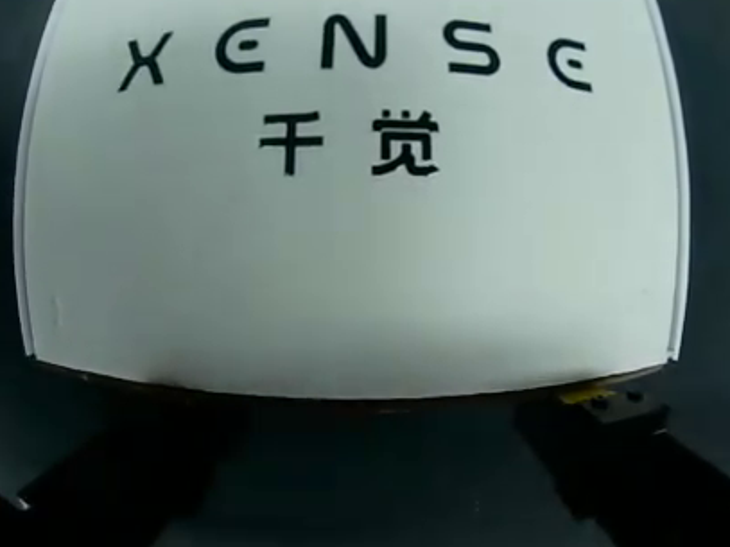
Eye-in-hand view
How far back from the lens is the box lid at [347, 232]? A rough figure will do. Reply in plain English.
Around 83 millimeters.
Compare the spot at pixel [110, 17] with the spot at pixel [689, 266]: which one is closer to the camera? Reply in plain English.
Should be the spot at pixel [110, 17].
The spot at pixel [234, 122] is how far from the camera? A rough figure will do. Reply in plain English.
Roughly 80 millimeters.
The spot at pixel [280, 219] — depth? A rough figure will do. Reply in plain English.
The depth is 82 millimeters.
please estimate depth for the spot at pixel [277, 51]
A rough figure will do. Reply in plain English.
It's about 78 millimeters away.
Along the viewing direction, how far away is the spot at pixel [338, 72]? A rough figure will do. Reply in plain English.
About 79 millimeters from the camera.
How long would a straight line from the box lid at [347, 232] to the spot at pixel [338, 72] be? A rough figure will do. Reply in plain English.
Just about 38 millimeters.
